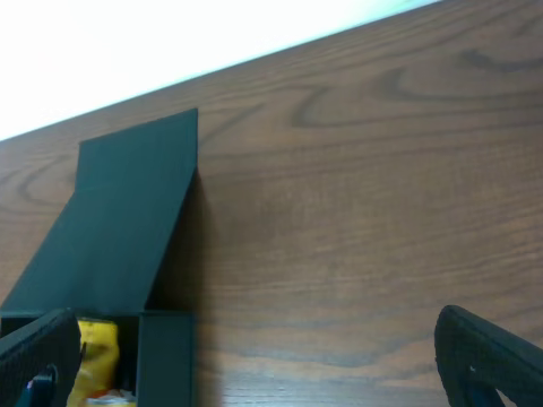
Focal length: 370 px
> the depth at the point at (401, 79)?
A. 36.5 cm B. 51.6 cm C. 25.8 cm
A
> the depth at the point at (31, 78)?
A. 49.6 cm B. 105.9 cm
A
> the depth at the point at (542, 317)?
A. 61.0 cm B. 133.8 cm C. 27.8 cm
C
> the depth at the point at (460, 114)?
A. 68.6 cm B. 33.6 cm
B
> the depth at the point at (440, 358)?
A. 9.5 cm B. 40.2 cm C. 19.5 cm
A
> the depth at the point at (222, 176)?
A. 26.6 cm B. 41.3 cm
B
